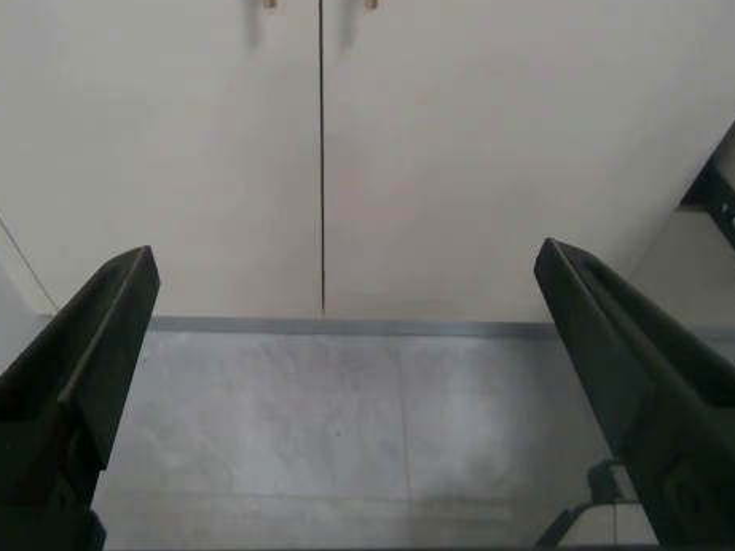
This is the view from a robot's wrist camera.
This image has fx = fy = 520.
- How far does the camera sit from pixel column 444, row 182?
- 60.8cm.
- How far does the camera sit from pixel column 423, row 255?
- 70.6cm.
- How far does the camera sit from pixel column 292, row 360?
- 89.5cm.
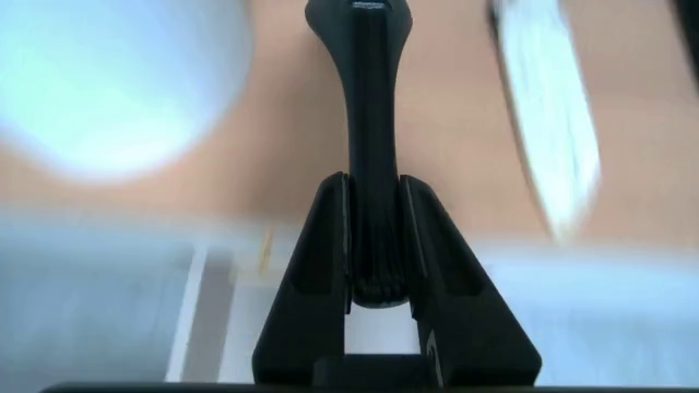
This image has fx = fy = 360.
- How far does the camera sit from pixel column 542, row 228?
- 22.8cm.
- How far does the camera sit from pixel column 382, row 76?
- 13.5cm.
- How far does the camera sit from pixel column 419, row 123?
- 25.0cm.
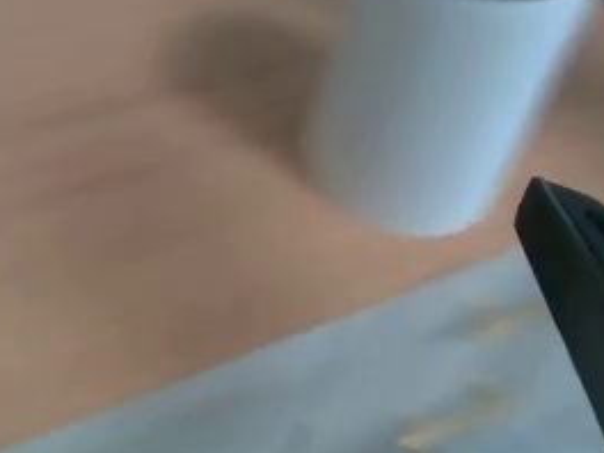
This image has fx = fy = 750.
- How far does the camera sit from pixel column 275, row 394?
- 63.4cm.
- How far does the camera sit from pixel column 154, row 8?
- 71.7cm.
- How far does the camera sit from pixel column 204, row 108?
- 63.0cm.
